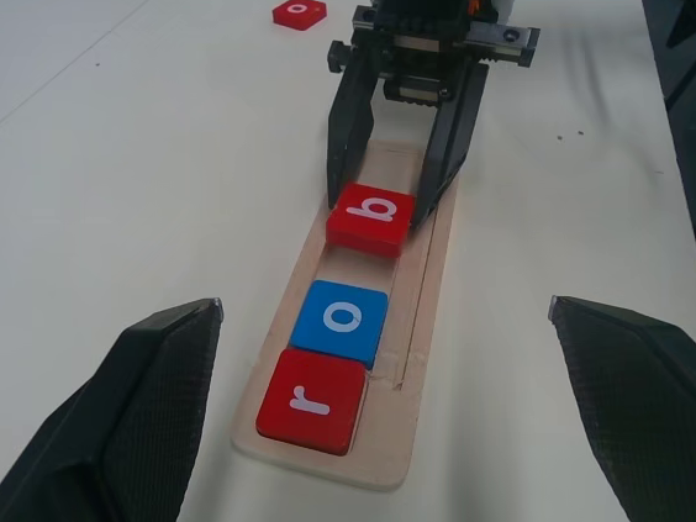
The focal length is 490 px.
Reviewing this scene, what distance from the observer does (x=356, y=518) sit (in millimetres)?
146

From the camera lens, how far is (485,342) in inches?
7.22

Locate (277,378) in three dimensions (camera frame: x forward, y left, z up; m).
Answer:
(0.165, 0.024, -0.040)

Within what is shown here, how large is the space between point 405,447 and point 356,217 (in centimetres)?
9.1

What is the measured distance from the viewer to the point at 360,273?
0.664 feet

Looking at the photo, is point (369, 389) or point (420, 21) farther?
point (420, 21)

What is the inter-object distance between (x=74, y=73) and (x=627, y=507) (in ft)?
1.282

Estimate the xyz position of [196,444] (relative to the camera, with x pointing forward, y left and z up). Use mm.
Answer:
(89, 28, -34)

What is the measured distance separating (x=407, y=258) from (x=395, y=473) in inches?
3.41

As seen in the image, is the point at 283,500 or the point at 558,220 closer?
the point at 283,500

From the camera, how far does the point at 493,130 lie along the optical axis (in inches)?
10.58

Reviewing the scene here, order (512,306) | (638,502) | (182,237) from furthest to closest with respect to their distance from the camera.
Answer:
(182,237) > (512,306) > (638,502)

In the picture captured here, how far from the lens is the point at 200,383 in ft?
0.296

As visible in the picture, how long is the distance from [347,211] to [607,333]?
0.132 metres

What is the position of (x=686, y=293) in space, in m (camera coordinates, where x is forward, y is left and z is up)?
(0.195, -0.138, -0.013)

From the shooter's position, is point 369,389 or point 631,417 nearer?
point 631,417

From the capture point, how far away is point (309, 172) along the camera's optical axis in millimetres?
252

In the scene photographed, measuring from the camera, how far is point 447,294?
0.198 m

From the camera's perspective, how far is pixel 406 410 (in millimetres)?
162

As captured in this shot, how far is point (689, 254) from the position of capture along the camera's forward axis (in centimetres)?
20.8

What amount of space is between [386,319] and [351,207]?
0.050 m

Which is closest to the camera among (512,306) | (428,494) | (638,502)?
(638,502)
